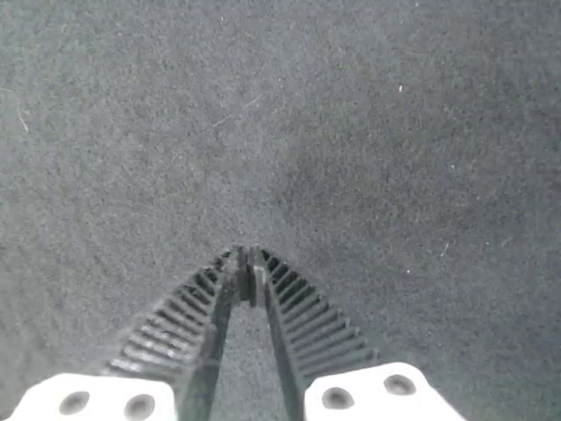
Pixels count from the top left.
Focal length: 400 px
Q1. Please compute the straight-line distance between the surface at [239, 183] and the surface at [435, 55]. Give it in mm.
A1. 79 mm.

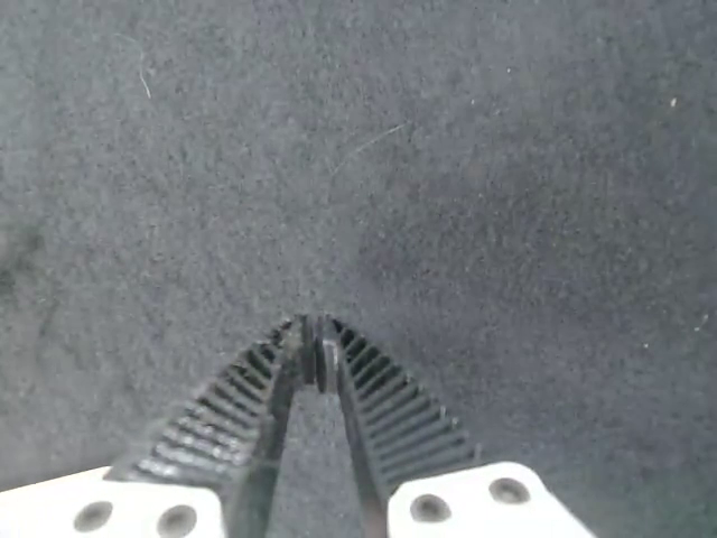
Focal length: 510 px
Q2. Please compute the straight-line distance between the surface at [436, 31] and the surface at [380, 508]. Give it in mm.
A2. 116 mm.

